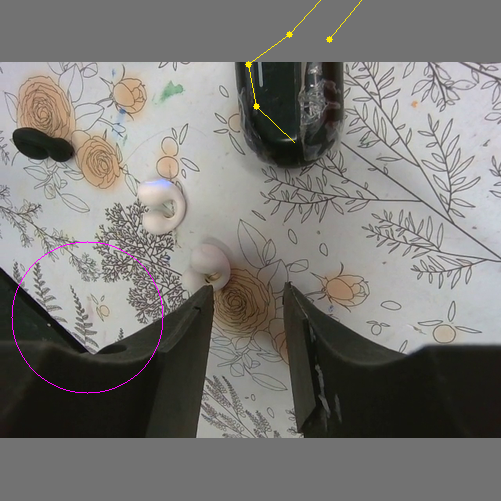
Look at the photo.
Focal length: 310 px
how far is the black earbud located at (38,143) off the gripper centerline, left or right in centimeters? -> left 11
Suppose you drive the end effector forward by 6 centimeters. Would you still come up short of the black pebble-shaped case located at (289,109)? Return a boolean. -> false
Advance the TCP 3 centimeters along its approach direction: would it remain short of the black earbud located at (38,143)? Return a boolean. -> true
